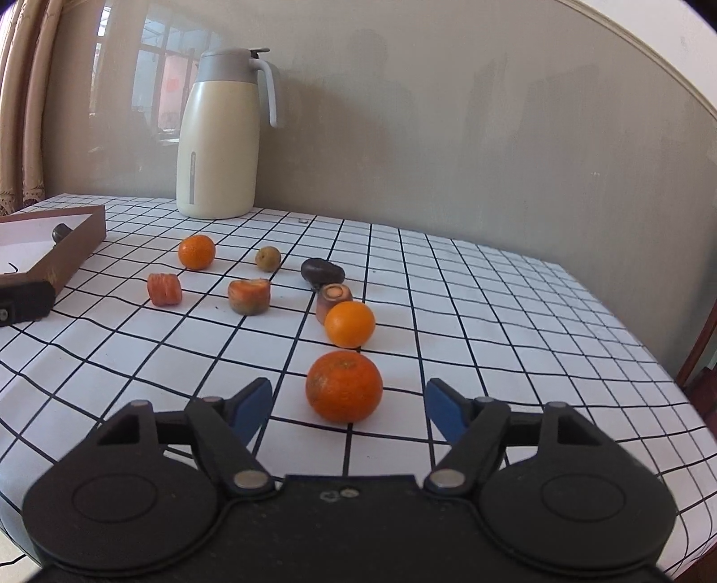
- Depth ordering question: the checked table at (x=515, y=323) in front of the orange at (x=349, y=323) relative to the camera? Yes or no?
= No.
- The jug at (x=218, y=134) — depth? (in millimeters)
= 415
- Tell me the distance from the viewpoint to the small brownish fruit at (x=267, y=259). (in millimeters)
= 334
- the depth at the carrot stub at (x=333, y=300)? (in millimeters)
= 264
- Please report how much more distance separates the camera from the surface at (x=179, y=163) than from the dark fruit at (x=321, y=271). (in millimeters)
= 127
- For this photo, is the carrot chunk at (x=249, y=297) or the mandarin at (x=344, y=385) closer to the camera?
= mandarin
- How far does the surface at (x=226, y=149) lie from the point of view of this shot? (in millimeters)
= 431
- How far away from the viewer does the surface at (x=417, y=328) sit? (in millimeters)
= 294
